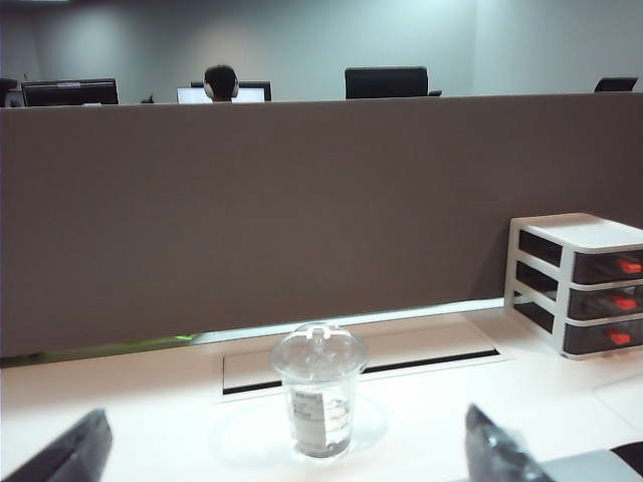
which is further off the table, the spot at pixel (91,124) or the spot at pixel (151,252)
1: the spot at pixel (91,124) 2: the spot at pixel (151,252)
1
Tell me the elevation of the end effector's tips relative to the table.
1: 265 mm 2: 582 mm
1
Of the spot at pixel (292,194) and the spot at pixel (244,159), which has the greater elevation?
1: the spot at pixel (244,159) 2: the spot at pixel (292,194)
1
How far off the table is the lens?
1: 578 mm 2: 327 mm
2
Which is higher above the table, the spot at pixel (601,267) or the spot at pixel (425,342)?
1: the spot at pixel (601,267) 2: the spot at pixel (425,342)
1
